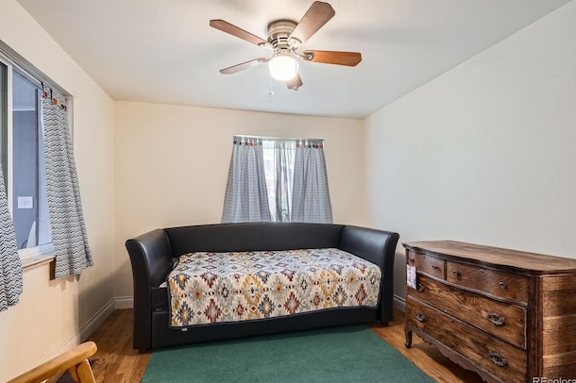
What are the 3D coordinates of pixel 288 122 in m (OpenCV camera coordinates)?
(0.01, -0.90, 3.93)

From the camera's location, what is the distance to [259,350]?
2375 mm

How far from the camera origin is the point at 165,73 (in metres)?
2.64

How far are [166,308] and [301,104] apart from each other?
2476 millimetres

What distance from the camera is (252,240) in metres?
3.53

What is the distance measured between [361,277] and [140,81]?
107 inches

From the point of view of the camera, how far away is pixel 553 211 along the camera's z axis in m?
1.78

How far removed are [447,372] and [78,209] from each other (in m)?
2.90

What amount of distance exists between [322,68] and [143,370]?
2.64 meters

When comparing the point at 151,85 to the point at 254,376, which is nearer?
the point at 254,376

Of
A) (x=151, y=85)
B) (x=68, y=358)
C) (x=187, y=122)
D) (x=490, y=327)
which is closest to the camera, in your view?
(x=68, y=358)

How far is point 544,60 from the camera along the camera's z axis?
1.84 meters

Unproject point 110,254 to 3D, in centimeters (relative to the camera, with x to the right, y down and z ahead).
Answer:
(-189, 67, 327)

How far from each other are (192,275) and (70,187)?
3.60 ft

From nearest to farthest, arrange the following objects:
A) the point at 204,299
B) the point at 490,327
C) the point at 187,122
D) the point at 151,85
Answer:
the point at 490,327 < the point at 204,299 < the point at 151,85 < the point at 187,122

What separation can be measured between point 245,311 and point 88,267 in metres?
1.35

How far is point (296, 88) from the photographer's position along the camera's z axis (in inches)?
92.4

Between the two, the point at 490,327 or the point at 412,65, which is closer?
the point at 490,327

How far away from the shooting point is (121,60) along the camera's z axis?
7.88ft

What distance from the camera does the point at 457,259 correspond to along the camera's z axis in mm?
1892

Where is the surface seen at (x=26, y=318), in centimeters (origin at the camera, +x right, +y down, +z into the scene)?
(-152, 74, 179)

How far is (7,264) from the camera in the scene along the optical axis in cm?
148
